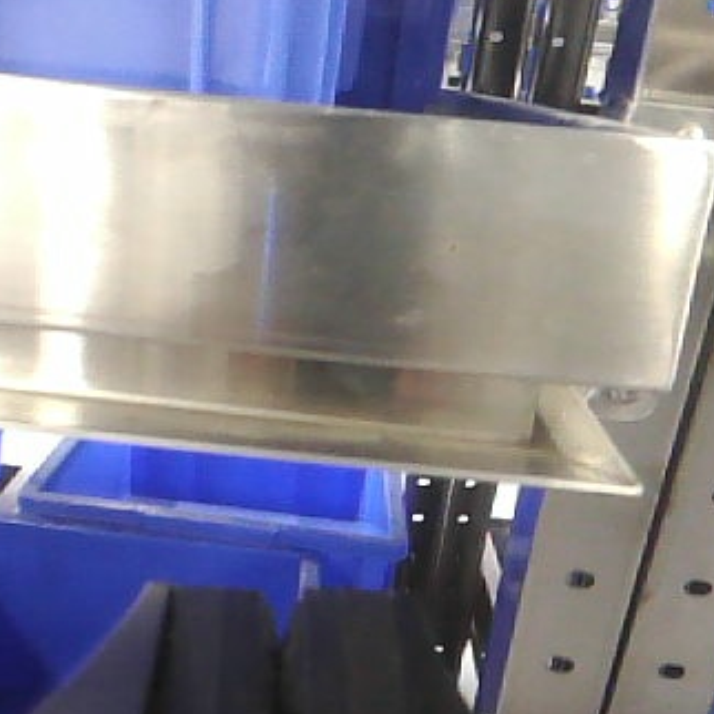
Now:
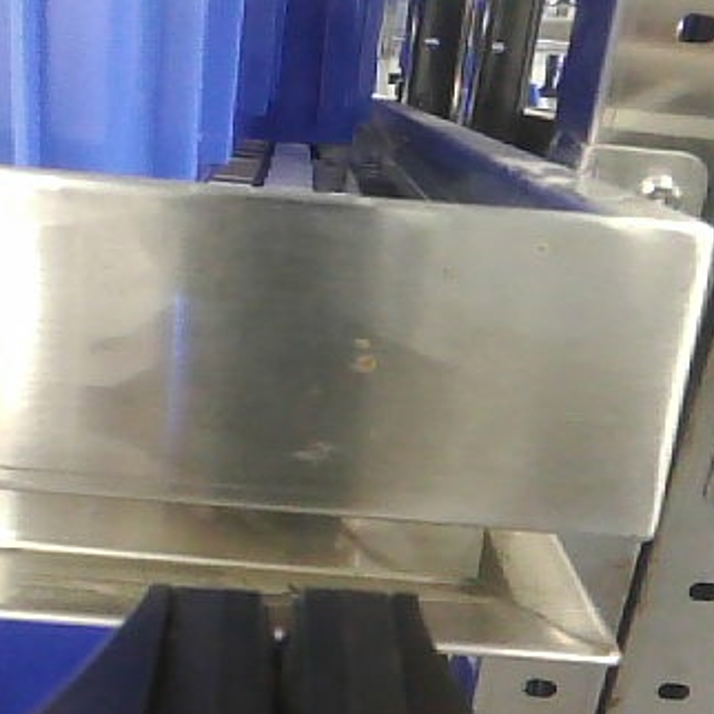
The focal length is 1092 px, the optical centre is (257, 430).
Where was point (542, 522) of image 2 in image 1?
[584, 378]
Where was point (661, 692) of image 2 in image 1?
[688, 589]
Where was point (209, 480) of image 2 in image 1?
[328, 339]
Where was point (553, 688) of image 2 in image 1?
[591, 580]
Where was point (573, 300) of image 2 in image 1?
[612, 202]
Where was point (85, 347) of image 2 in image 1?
[239, 233]
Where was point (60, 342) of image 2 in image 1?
[221, 229]
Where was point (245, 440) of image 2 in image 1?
[356, 308]
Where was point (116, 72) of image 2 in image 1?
[269, 26]
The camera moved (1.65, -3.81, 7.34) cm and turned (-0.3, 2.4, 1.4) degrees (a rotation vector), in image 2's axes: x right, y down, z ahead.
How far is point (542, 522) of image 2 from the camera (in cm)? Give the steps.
Match in image 1: (584, 378)
Lens distortion: small
Without the rotation = (584, 378) rotated by (0.3, -2.4, -1.4) degrees = (533, 366)
Disparity in y = 366 − 522 = -156 px
Pixels from centre = 366 − 430 = -64 px
Depth = (focal length × move down − pixels from centre × move ahead) ÷ disparity = (1092 × (-3.81) − (-64) × 7.34) ÷ (-156) = (-4160.52 − (-469.76)) ÷ (-156) = -3690.76 ÷ (-156) = 23.7 cm
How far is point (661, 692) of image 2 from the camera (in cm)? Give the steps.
Match in image 1: (688, 589)
Lens distortion: small
Without the rotation = (688, 589) rotated by (0.3, -2.4, -1.4) degrees = (639, 571)
Disparity in y = 571 − 692 = -121 px
Pixels from centre = 571 − 430 = 141 px
Depth = (focal length × move down − pixels from centre × move ahead) ÷ disparity = (1092 × (-3.81) − 141 × 7.34) ÷ (-121) = (-4160.52 − 1034.94) ÷ (-121) = -5195.46 ÷ (-121) = 42.9 cm
